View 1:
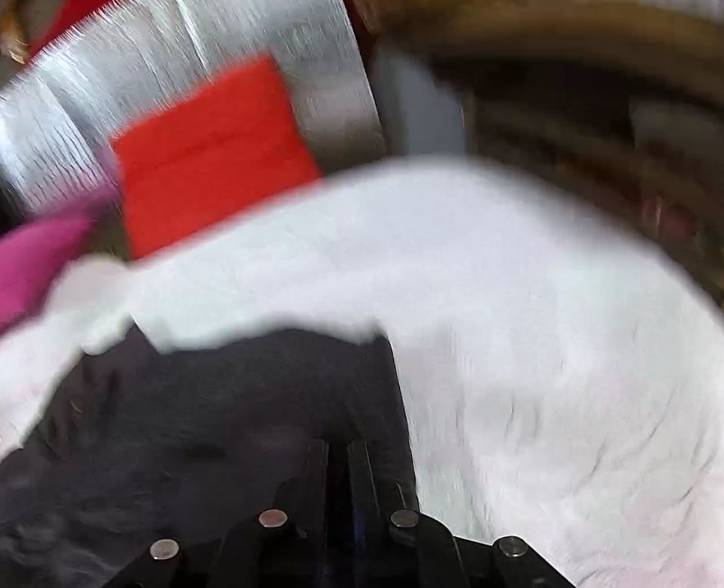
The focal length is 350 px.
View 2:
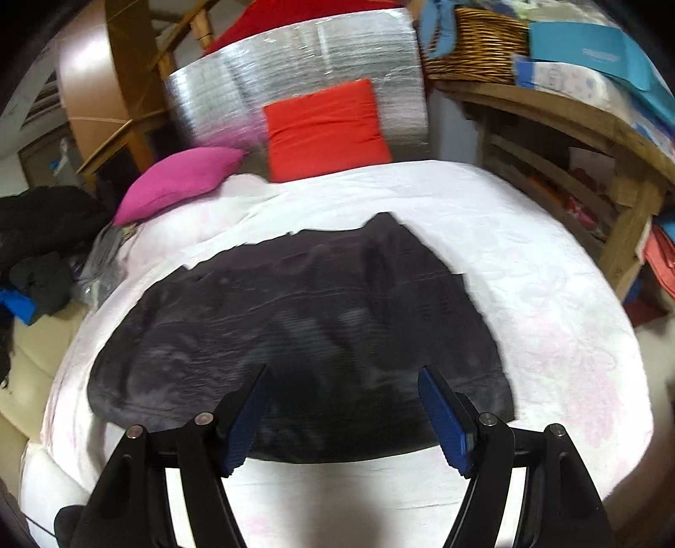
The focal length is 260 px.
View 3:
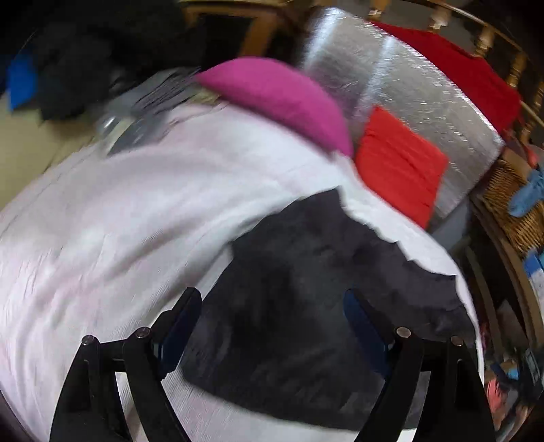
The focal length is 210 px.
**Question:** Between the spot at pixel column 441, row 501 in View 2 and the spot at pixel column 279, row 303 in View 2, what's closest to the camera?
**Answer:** the spot at pixel column 441, row 501 in View 2

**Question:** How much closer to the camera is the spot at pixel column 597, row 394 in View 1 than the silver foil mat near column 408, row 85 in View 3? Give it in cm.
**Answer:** 39.0cm

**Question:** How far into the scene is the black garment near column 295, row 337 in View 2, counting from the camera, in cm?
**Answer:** 22.9cm

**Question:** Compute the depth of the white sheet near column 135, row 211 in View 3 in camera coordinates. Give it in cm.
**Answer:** 25.8cm

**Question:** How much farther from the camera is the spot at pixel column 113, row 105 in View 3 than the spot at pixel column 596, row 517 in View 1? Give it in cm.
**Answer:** 15.9cm

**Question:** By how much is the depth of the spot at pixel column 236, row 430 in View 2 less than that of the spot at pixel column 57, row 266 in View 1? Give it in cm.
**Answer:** 39.2cm

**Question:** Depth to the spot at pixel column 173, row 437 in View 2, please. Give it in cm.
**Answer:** 6.5cm

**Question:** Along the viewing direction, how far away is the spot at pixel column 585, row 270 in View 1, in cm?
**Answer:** 26.1cm

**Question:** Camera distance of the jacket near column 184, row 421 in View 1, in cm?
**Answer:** 19.3cm

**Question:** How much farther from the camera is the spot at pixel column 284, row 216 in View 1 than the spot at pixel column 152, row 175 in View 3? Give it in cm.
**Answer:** 16.7cm

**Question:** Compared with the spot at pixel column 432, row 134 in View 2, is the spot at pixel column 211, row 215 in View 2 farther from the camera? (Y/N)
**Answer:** N

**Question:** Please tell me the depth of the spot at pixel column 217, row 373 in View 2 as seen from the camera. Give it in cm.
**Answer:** 21.3cm

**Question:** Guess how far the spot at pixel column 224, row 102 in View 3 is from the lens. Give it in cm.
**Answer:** 44.4cm

